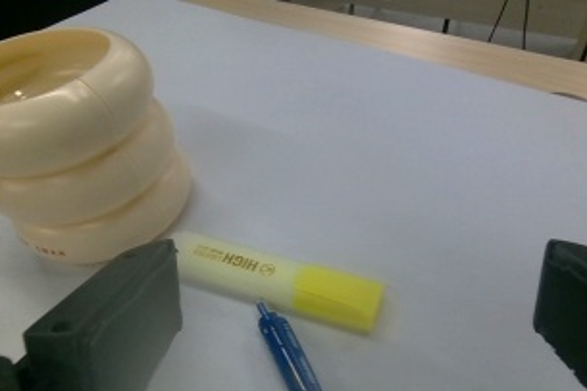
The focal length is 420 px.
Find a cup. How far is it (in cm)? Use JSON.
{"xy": [56, 145], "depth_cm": 17.7}
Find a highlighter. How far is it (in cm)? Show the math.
Location: (278, 280)
Edge pixels: (269, 303), (281, 259)
Apparent span = sqrt((281 - 269)^2 + (303 - 259)^2) = 46 px
Actual span ≈ 2.3 cm
Depth = focal length * actual span / apparent span = 420 * 2.3 / 46 = 21.0 cm
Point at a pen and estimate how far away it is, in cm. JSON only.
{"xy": [297, 370], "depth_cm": 17.4}
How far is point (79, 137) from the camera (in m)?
0.181
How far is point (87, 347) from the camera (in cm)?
6.1
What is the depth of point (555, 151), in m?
0.269
